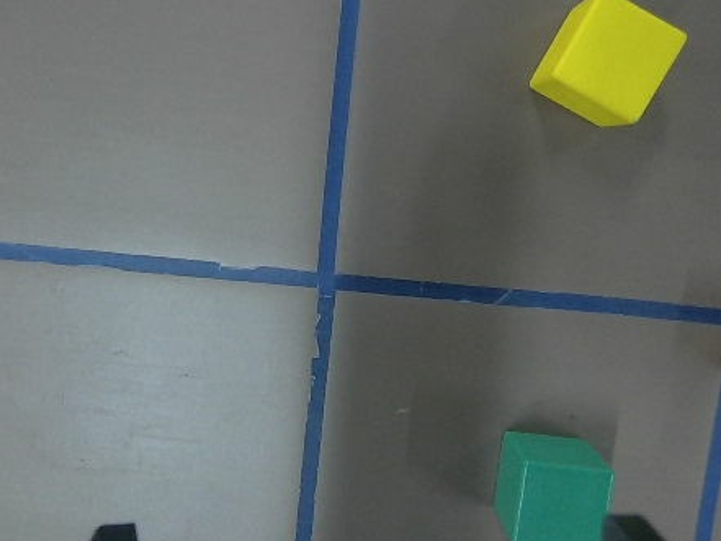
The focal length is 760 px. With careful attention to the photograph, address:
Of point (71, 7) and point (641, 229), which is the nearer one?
point (71, 7)

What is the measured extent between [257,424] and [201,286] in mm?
89

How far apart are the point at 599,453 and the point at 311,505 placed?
174 mm

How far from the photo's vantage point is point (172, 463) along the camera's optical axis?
17.84 inches

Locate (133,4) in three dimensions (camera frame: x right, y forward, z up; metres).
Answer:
(-0.127, 0.415, 0.149)

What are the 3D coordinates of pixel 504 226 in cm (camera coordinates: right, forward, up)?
(8.2, 44.2, 2.5)

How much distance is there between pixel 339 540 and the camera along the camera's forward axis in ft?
1.52

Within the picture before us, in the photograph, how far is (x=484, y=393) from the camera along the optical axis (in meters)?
0.46

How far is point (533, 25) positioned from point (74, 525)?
1.314 feet

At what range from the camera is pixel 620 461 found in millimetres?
465

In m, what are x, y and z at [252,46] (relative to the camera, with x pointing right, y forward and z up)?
(-0.061, 0.422, 0.126)

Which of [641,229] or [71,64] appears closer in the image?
[71,64]

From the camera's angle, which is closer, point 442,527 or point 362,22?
point 362,22

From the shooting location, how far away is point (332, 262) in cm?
44.1

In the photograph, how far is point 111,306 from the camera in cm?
43.8

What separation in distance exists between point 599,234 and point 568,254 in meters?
0.02

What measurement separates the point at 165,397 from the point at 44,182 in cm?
14.5

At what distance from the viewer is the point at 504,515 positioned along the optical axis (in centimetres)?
43.6

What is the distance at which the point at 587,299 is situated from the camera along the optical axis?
450 mm

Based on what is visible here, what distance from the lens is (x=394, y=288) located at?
0.45 metres

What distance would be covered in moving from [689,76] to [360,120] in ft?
0.60
